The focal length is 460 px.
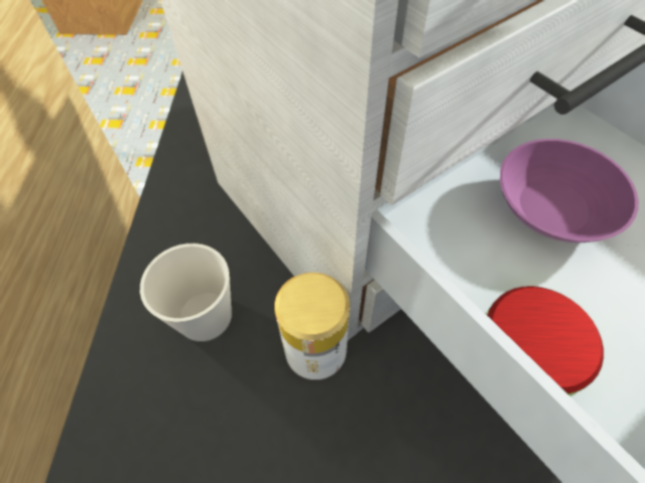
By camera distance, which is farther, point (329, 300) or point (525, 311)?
point (329, 300)

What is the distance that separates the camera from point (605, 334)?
0.37 meters

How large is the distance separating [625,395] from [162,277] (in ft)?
1.41

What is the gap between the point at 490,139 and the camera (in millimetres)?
333

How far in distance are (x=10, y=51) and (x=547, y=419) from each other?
0.99m

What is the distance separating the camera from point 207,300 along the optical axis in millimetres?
534

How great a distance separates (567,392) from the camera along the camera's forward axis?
1.040 feet

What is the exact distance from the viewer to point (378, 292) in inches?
16.51

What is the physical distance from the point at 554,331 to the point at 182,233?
0.44 metres

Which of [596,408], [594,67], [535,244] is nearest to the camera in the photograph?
[596,408]

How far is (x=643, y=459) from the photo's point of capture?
32.0 centimetres

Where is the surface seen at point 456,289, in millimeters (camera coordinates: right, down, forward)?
(91, 33, 312)

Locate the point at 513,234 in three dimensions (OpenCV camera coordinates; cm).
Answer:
(17.8, -0.6, 42.7)

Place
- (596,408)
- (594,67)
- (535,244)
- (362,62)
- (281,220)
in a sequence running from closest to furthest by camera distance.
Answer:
(362,62) < (596,408) < (594,67) < (535,244) < (281,220)

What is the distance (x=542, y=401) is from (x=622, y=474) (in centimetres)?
5.2

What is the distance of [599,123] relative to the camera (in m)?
0.51

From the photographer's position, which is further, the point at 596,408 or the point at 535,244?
the point at 535,244

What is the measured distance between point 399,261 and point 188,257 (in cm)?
24.7

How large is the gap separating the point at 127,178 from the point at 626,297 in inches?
48.10

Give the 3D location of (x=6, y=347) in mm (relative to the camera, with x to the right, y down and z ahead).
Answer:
(-574, 193, 830)

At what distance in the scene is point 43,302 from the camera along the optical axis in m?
0.93

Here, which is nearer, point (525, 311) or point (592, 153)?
point (525, 311)

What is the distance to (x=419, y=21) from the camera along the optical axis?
0.20 m
